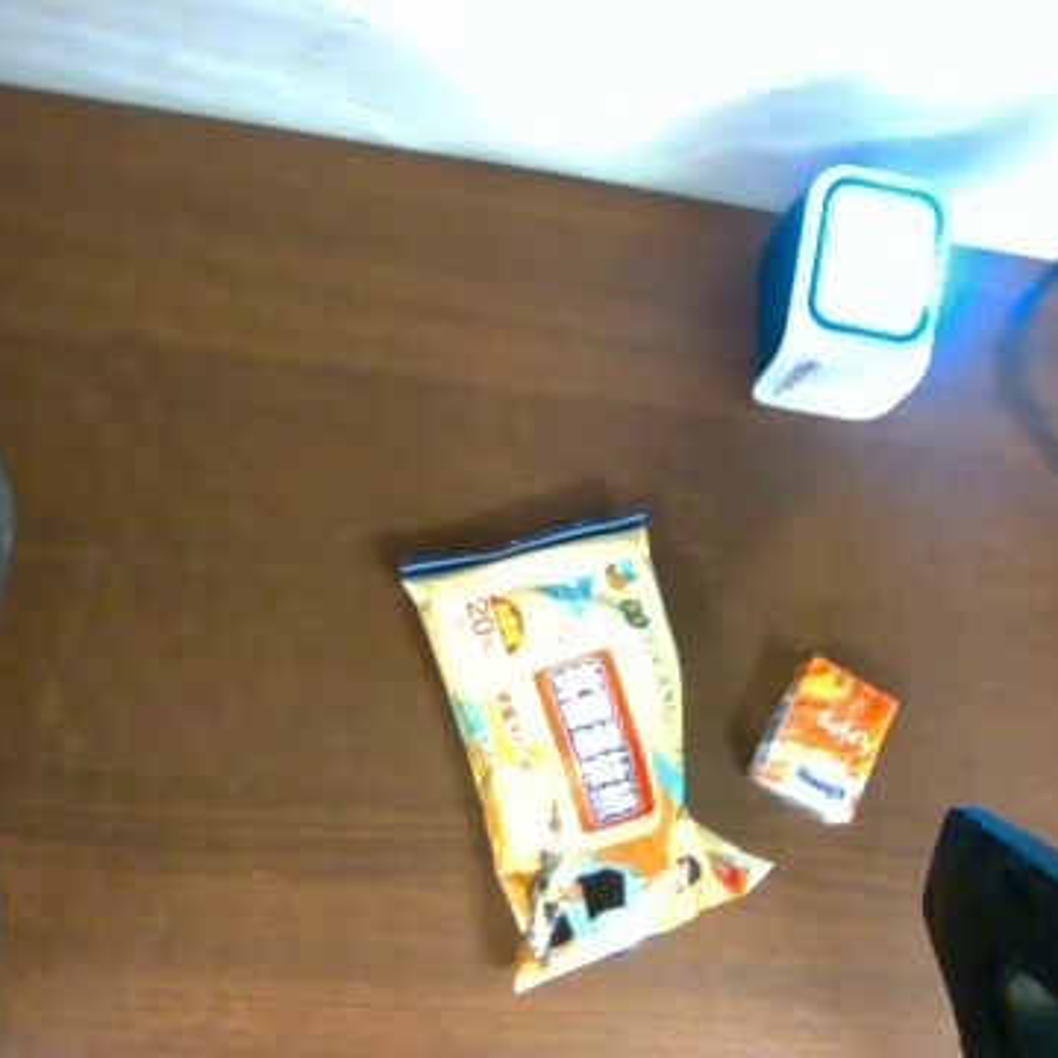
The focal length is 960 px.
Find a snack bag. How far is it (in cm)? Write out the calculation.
Position in the image: (539, 612)
Endpoints: (536, 539), (645, 939)
Apparent size = sqrt((645 - 536)^2 + (939 - 539)^2) = 415 px
Physical size: about 20.7 cm
Depth = focal length * physical size / apparent size = 960 * 20.7 / 415 = 47.9 cm
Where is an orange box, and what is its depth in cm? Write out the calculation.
Position in the image: (812, 762)
Endpoints: (795, 804), (856, 681)
Apparent size = sqrt((856 - 795)^2 + (804 - 681)^2) = 137 px
Physical size: about 7.7 cm
Depth = focal length * physical size / apparent size = 960 * 7.7 / 137 = 54.0 cm
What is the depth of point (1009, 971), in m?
0.082
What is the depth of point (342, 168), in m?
0.584
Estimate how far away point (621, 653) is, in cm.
48.7
